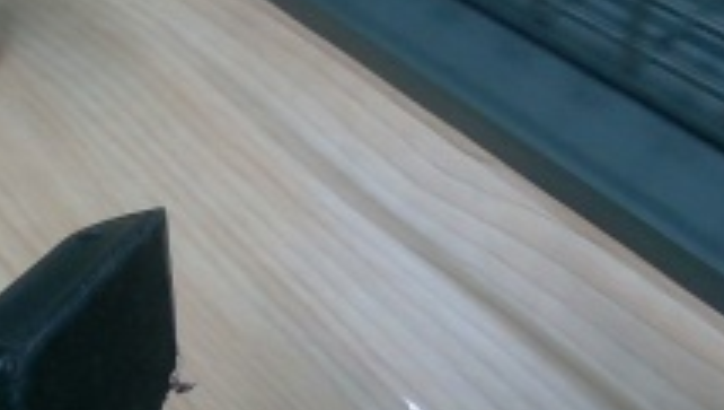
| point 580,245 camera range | 7.9 in |
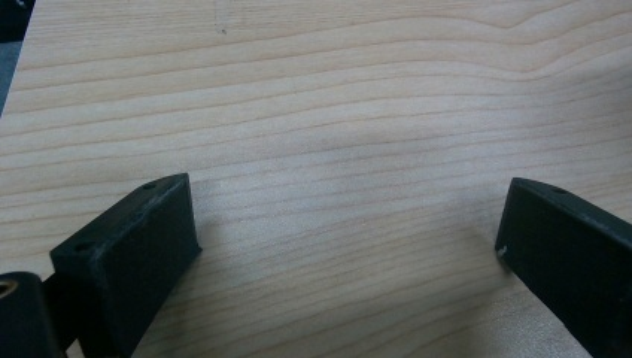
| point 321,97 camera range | 5.1 in |
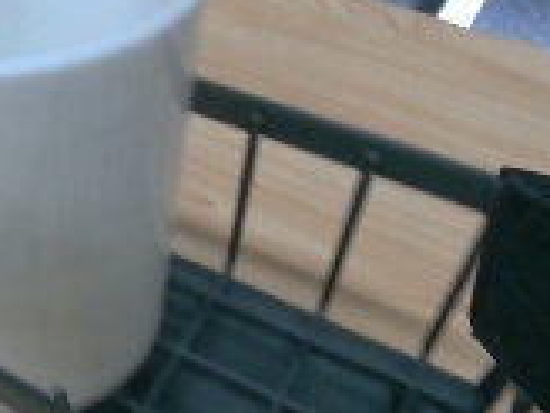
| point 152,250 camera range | 5.6 in |
